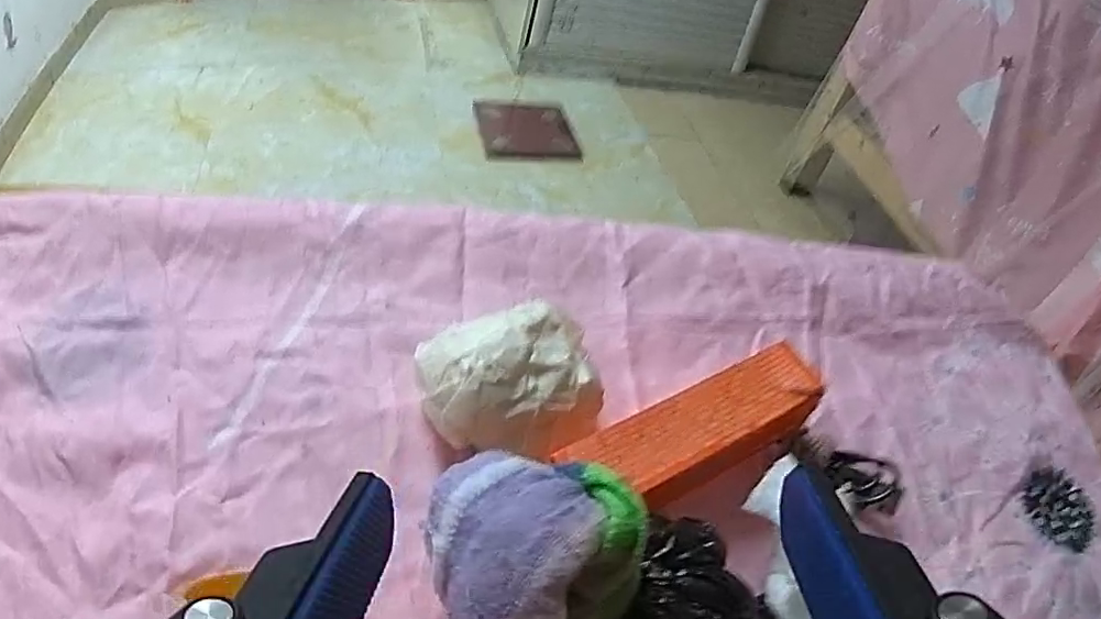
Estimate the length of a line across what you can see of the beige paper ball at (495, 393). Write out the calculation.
Physical size: about 5.2 cm
Endpoints: (425, 416), (591, 362)
Apparent size = sqrt((591 - 425)^2 + (416 - 362)^2) = 175 px
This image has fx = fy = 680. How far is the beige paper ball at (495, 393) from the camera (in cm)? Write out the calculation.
Depth = focal length * physical size / apparent size = 680 * 5.2 / 175 = 20.2 cm
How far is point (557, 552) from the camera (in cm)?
12.3
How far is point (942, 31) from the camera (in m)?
1.259
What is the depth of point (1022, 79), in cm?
109.3
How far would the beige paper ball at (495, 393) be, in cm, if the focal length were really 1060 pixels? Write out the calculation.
Depth = focal length * physical size / apparent size = 1060 * 5.2 / 175 = 31.5 cm
